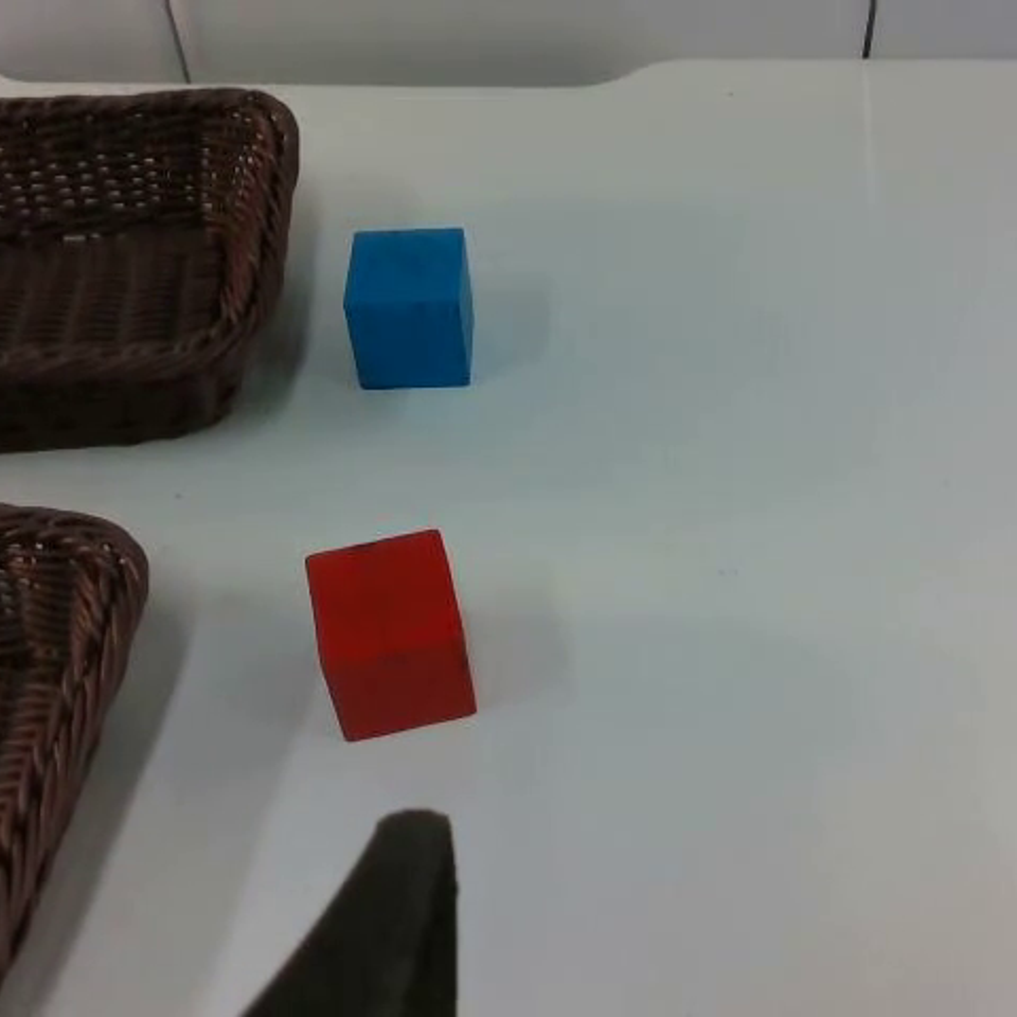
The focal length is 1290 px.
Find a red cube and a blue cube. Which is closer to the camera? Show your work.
Red cube: at (382, 598), depth ≈ 43.4 cm
Blue cube: at (407, 297), depth ≈ 53.5 cm
Depths: 43.4 < 53.5
Closer to the camera: red cube
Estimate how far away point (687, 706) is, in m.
0.456
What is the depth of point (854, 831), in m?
0.421
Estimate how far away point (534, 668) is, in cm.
47.1
